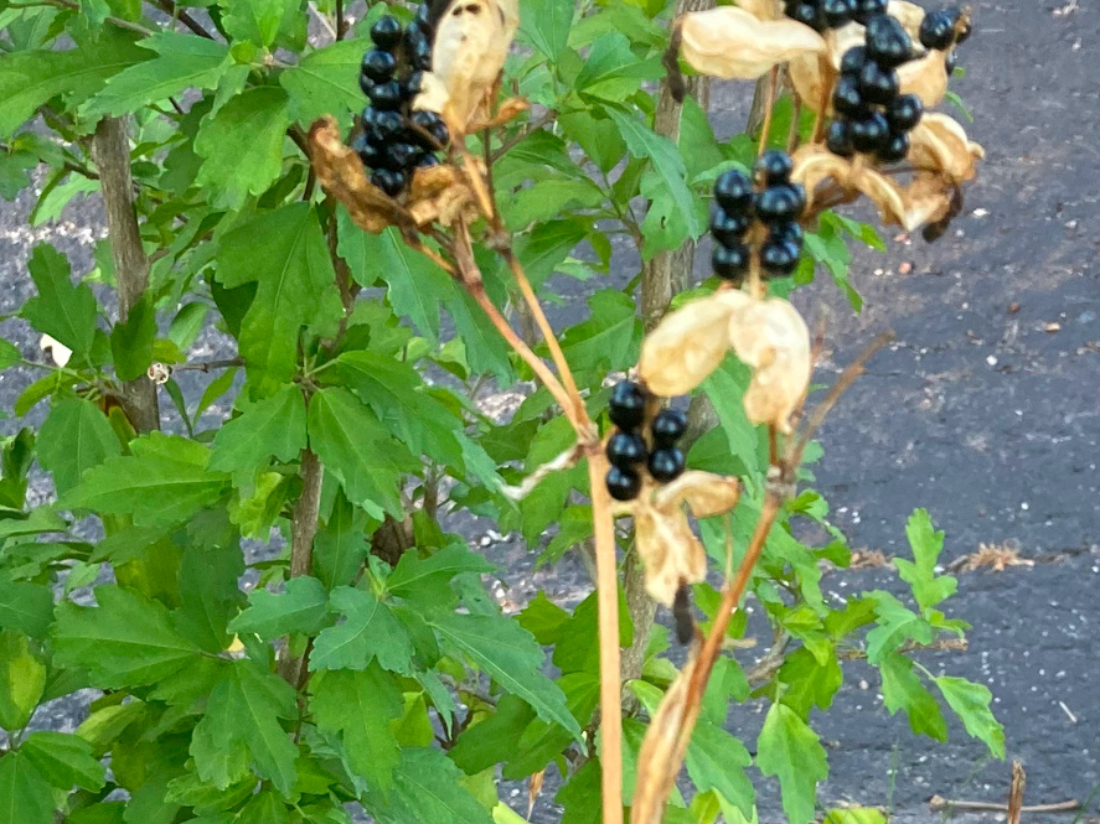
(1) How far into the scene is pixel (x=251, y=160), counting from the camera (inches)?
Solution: 23.5 inches or so.
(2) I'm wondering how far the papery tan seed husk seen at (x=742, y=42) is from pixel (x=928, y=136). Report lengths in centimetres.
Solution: About 3.8 centimetres apart.
